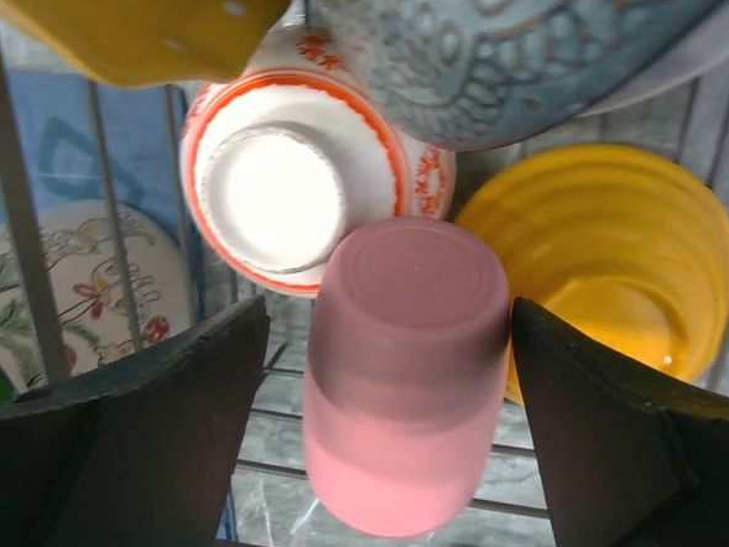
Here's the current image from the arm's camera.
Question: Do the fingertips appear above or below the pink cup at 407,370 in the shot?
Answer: above

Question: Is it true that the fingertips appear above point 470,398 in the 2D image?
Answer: yes

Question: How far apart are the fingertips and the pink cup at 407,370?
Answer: approx. 1.1 in

